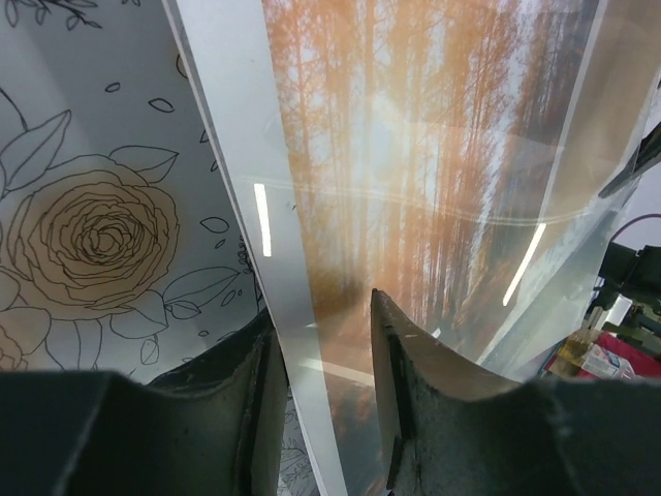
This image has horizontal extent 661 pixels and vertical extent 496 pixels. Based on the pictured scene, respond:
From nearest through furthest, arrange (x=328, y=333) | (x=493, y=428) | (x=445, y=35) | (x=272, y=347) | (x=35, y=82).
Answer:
(x=493, y=428) → (x=35, y=82) → (x=272, y=347) → (x=445, y=35) → (x=328, y=333)

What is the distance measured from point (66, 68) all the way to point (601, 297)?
1.473 metres

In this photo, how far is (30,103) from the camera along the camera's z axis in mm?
76

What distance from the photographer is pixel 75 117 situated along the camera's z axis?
0.270 ft

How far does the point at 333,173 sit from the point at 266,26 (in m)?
0.047

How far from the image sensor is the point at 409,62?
5.19 inches

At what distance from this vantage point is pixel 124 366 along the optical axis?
11.7cm

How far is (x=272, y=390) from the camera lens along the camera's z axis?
0.094m

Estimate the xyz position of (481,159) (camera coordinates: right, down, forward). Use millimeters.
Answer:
(71, -43, 196)

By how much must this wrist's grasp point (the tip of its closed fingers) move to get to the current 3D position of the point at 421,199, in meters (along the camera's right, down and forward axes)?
(0.038, -0.041, 0.024)

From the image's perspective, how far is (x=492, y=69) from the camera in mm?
169

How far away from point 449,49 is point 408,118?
2.9cm

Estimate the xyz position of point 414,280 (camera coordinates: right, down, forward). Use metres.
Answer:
(0.038, 0.015, 0.199)

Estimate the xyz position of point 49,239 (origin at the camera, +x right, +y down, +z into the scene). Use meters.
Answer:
(-0.064, -0.002, 0.088)

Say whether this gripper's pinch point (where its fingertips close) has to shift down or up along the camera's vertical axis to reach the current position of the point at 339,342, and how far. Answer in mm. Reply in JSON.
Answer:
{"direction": "down", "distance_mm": 20}

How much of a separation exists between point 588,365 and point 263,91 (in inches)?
48.96

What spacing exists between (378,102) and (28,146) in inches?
3.69

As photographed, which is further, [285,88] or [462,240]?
[462,240]

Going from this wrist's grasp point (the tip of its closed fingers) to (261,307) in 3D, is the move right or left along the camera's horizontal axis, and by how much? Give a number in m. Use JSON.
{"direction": "left", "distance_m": 0.026}

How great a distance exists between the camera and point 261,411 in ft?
0.269

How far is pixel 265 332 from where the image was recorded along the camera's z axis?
0.335 ft

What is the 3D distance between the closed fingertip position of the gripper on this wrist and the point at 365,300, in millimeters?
28

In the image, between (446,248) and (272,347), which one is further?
(446,248)

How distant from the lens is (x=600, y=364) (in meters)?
1.055

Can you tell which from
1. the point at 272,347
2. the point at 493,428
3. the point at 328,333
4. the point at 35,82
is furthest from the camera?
the point at 328,333

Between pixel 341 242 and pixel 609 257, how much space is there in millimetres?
681

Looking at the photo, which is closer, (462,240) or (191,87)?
(191,87)
